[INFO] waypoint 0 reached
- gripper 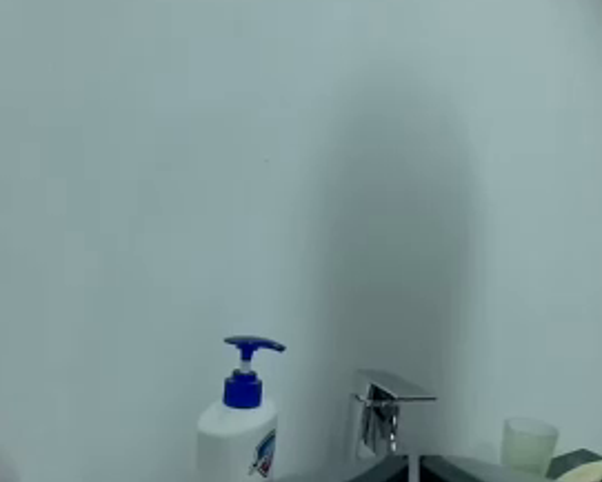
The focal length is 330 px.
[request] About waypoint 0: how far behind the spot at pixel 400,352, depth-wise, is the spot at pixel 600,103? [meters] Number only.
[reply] 0.182
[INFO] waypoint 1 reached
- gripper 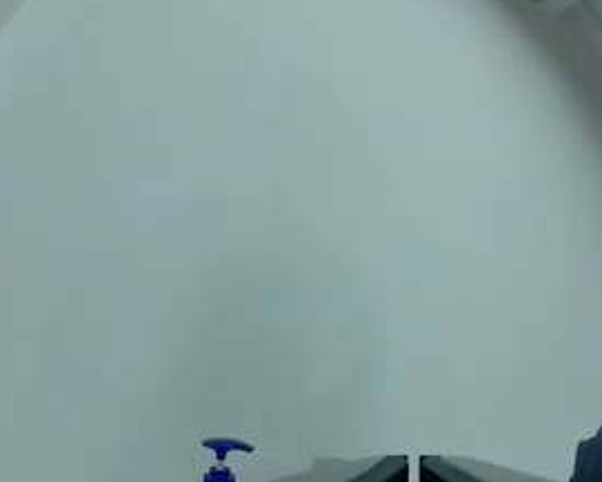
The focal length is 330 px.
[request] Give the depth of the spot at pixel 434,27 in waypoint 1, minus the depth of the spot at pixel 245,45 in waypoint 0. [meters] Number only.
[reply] 0.367
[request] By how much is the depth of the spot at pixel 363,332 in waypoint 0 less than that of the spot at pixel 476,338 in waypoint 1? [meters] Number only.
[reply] 0.159
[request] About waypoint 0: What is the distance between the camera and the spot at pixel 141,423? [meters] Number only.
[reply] 0.315
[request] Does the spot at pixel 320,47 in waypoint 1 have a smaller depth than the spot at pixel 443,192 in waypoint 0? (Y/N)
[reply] N
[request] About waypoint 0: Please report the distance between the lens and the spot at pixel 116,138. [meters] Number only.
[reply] 0.339
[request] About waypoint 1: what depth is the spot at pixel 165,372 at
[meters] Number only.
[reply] 0.372
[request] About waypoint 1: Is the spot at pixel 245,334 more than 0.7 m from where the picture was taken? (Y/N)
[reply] N
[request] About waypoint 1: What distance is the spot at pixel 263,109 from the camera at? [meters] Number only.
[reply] 0.504
